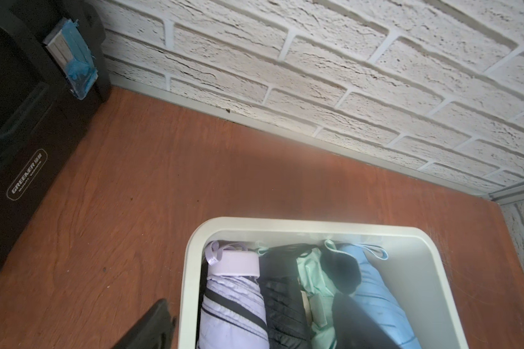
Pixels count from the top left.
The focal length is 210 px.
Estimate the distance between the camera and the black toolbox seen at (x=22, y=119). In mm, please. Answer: 206 mm.
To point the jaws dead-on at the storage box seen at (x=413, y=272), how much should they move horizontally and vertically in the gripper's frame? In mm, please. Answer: Right 202 mm, down 132 mm.
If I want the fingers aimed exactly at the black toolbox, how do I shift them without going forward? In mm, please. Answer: Left 226 mm, up 46 mm.
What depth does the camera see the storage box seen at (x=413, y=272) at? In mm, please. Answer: 272 mm.
